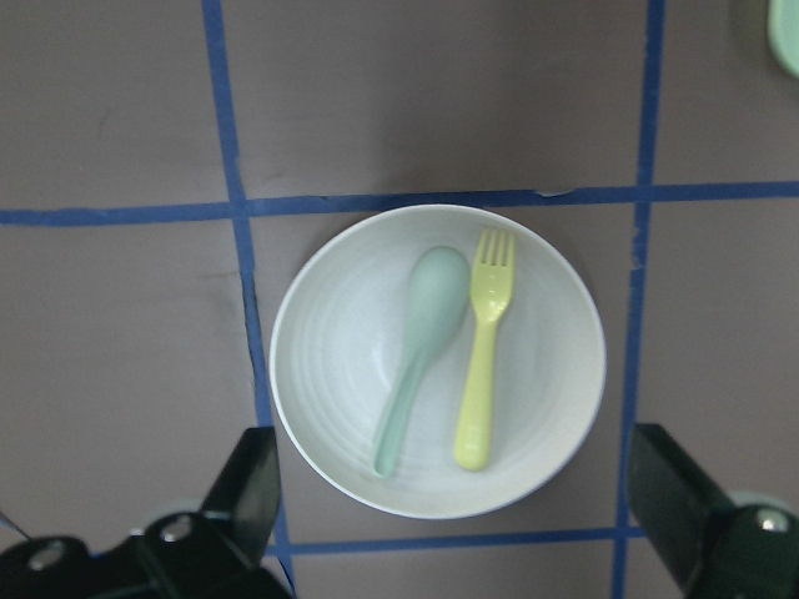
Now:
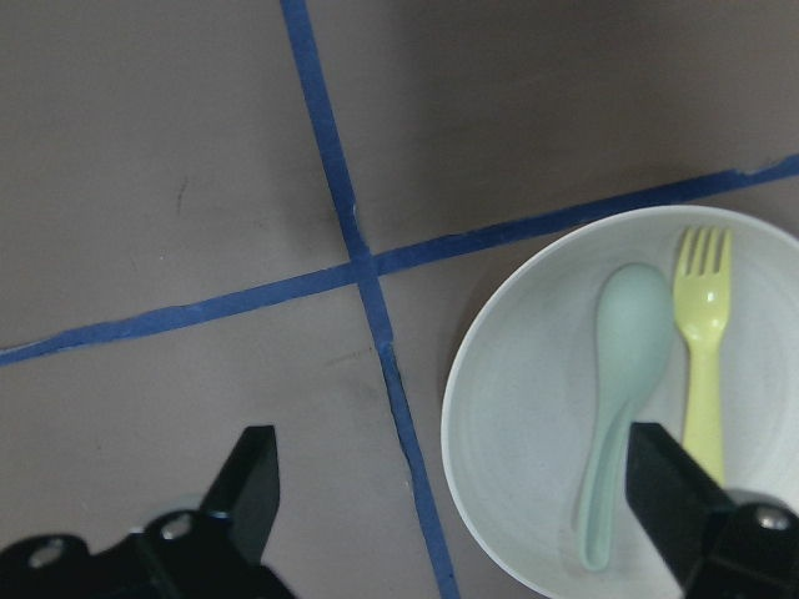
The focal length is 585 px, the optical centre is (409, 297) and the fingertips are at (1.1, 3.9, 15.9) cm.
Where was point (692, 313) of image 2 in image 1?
[482, 294]
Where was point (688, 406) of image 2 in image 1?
[470, 364]
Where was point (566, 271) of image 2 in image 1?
[391, 241]
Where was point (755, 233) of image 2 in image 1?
[533, 243]
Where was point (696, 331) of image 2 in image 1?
[483, 308]
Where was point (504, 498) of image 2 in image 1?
[321, 410]
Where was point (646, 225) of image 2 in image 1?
[454, 218]
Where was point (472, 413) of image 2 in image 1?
[305, 339]
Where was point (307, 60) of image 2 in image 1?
[215, 37]
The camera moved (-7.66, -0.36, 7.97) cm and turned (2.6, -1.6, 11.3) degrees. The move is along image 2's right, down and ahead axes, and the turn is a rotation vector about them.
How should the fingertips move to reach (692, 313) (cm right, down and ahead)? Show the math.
Same point in image 1: (482, 294)
Lens distortion: small
With the camera's turn undone = (482, 294) rotated by (-2.6, 1.6, -11.3) degrees = (499, 305)
Shift in x = 499 - 692 = -193 px
Pixels from centre = 499 - 409 = 90 px
Depth = (focal length · move right - pixels from centre · move ahead) / shift = (585 · (-7.66) - 90 · 7.97) / (-193) = (-4481.1 - 717.3) / (-193) = -5198.4 / (-193) = 26.9 cm
Right of the camera = (x - centre x) · depth / focal length = (692 - 409) · 26.9 / 585 = 13.0 cm
Down from the camera = (y - centre y) · depth / focal length = (313 - 297) · 26.9 / 585 = 0.7 cm
From the fingertips = (right, down, depth) - fingertips = (13.0, 0.7, 26.9) - (1.1, 3.9, 15.9) = (11.9, -3.2, 11.0) cm
Between the fingers? no
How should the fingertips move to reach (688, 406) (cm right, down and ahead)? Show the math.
Same point in image 1: (470, 364)
Lens distortion: small
With the camera's turn undone = (470, 364) rotated by (-2.6, 1.6, -11.3) degrees = (502, 376)
Shift in x = 502 - 688 = -186 px
Pixels from centre = 502 - 409 = 93 px
Depth = (focal length · move right - pixels from centre · move ahead) / shift = (585 · (-7.66) - 93 · 7.97) / (-186) = (-4481.1 - 741.21) / (-186) = -5222.31 / (-186) = 28.1 cm
Right of the camera = (x - centre x) · depth / focal length = (688 - 409) · 28.1 / 585 = 13.4 cm
Down from the camera = (y - centre y) · depth / focal length = (406 - 297) · 28.1 / 585 = 5.2 cm
From the fingertips = (right, down, depth) - fingertips = (13.4, 5.2, 28.1) - (1.1, 3.9, 15.9) = (12.3, 1.3, 12.2) cm
Between the fingers? no
